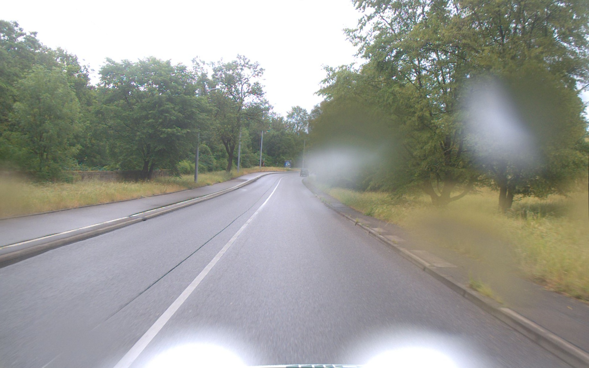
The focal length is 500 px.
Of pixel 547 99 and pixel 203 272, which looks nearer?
pixel 203 272

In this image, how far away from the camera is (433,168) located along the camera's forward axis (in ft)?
81.6

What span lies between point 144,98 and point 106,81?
4.19 meters

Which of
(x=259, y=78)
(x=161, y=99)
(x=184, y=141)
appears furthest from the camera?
(x=259, y=78)

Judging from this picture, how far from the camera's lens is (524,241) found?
9056 mm

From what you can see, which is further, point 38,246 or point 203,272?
point 38,246

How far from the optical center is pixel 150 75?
131 feet

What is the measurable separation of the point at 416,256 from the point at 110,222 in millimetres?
9623

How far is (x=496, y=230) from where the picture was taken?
10.8 meters

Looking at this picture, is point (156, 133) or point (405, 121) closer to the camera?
point (405, 121)

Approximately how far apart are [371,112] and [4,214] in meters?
15.9

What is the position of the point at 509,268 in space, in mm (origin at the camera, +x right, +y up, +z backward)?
(3607, -1429, -8507)

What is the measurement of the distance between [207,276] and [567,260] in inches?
218

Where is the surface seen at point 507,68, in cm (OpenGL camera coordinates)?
(772, 398, -1836)

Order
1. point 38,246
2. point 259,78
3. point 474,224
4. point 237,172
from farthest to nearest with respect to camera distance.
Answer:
point 237,172 → point 259,78 → point 474,224 → point 38,246

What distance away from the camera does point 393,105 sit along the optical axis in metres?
23.6

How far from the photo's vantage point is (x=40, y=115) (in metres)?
24.6

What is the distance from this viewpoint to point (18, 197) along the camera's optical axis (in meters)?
16.3

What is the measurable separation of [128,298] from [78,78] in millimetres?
80009

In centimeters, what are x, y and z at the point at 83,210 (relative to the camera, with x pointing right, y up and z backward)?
(-778, -103, -1788)

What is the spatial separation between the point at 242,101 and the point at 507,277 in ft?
204

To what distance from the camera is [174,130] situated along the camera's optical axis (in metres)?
36.9

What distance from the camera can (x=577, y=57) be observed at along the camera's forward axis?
20.5 meters
